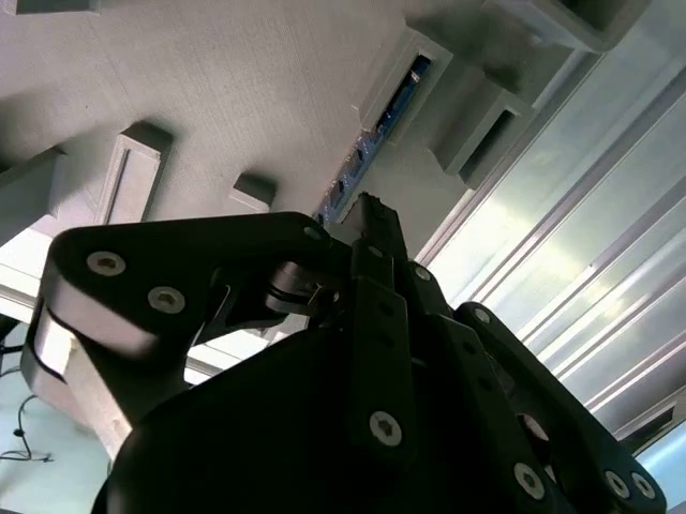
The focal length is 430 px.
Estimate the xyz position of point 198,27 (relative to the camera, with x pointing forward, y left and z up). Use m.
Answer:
(0.153, 0.052, 0.082)

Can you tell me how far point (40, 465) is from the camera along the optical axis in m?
1.550

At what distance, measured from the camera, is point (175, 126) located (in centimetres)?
17.2

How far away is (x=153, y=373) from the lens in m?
0.075

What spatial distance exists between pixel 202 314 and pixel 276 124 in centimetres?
11.4

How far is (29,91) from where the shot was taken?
0.545 ft

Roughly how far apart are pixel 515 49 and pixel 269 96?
0.094 meters

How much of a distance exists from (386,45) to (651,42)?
0.101 metres

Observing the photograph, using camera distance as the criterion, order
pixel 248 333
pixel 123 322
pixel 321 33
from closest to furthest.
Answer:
pixel 123 322, pixel 321 33, pixel 248 333

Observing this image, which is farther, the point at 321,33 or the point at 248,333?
the point at 248,333

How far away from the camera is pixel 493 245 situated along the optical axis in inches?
8.20

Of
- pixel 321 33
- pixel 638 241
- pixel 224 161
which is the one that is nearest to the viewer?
pixel 321 33

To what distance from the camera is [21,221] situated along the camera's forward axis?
0.173 meters

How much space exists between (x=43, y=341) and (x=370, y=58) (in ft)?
0.450

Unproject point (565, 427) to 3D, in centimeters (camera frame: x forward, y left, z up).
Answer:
(9.3, -4.9, -3.9)

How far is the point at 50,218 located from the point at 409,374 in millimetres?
193

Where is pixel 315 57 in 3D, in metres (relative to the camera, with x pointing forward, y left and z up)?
(0.158, 0.010, 0.074)

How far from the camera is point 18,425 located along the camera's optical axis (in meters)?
1.429

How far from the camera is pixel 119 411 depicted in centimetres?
6.7

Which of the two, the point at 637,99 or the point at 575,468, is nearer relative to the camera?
the point at 575,468

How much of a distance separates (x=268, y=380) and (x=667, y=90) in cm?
19.3

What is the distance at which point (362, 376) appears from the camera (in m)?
0.074

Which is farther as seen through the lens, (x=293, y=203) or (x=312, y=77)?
(x=293, y=203)
